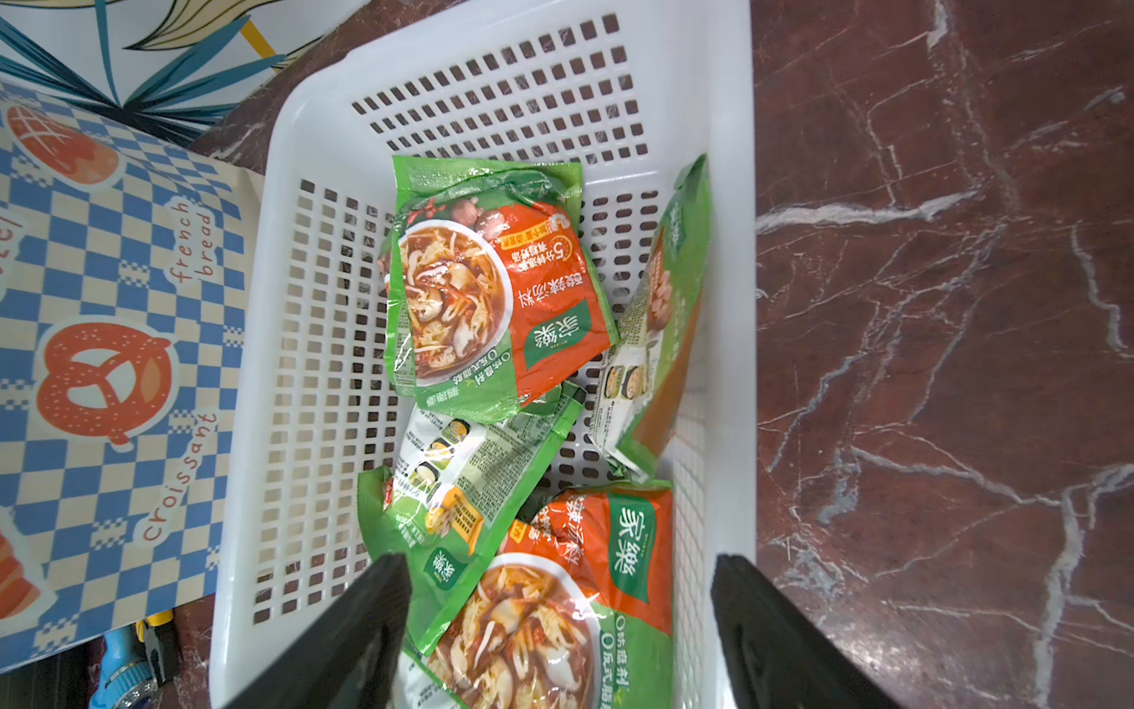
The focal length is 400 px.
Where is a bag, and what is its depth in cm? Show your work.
Position in the image: (502, 318)
Edge pixels: (495, 421), (505, 162)
Size in pixels = sqrt((505 - 495)^2 + (421 - 162)^2) = 259 px
Actual size ≈ 15.2 cm
Distance = focal length * actual size / size in pixels = 400 * 15.2 / 259 = 23.5 cm
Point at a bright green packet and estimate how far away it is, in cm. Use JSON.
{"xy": [439, 510], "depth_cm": 26.1}
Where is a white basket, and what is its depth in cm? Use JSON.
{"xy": [616, 84], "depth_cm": 20.1}
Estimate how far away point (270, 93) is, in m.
0.442
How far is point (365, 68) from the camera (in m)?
0.218
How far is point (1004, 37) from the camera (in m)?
0.191
